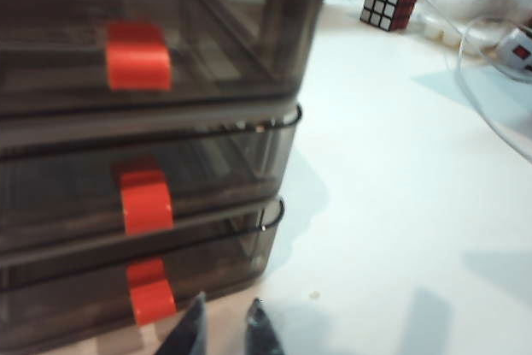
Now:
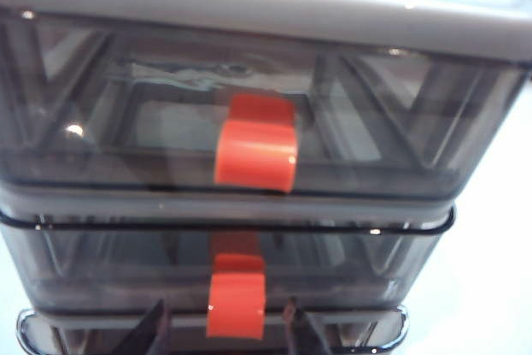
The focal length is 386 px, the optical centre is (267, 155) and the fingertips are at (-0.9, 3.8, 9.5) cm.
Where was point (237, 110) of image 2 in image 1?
[116, 34]
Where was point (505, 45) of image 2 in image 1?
out of view
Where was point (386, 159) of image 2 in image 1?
[245, 76]
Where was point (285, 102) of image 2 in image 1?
[156, 27]
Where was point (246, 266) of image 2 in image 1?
[148, 179]
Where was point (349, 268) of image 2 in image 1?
[234, 176]
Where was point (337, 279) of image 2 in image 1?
[226, 186]
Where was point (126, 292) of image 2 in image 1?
[41, 227]
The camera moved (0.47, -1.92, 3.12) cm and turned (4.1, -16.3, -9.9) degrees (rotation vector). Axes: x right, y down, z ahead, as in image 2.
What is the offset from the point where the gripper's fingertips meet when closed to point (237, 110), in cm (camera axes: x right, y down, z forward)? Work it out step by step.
Same point in image 1: (116, 34)
Lens distortion: small
Corrected for the turn = (116, 34) rotated by (-4.1, 16.3, 9.9) degrees = (253, 57)
Parallax in y = 57 − 110 = -53 px
Pixels from centre = 57 − 155 = -98 px
Depth = (focal length × move down − pixels from centre × move ahead) / parallax = (386 × (-1.92) − (-98) × 3.12) / (-53) = (-741.12 − (-305.76)) / (-53) = -435.36 / (-53) = 8.2 cm
Right of the camera = (x − centre x) × depth / focal length = (237 − 267) × 8.2 / 386 = -0.6 cm
Down from the camera = (y − centre y) × depth / focal length = (110 − 155) × 8.2 / 386 = -1.0 cm
From the fingertips = (right, down, depth) − fingertips = (-0.6, -1.0, 8.2) − (-0.9, 3.8, 9.5) = (0.3, -4.8, -1.3) cm
Between the fingers? no
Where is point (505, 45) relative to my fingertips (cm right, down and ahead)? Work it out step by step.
Same point in image 1: out of view, so can't triangulate
Depth by eye ≈ 8.3 cm
Right of the camera = (x − centre x) × depth / focal length = (505 − 267) × 8.3 / 386 = 5.1 cm
Down from the camera = (y − centre y) × depth / focal length = (45 − 155) × 8.3 / 386 = -2.4 cm
From the fingertips = (right, down, depth) − fingertips = (5.1, -2.4, 8.3) − (-0.9, 3.8, 9.5) = (6.0, -6.2, -1.2) cm
Between the fingers? no
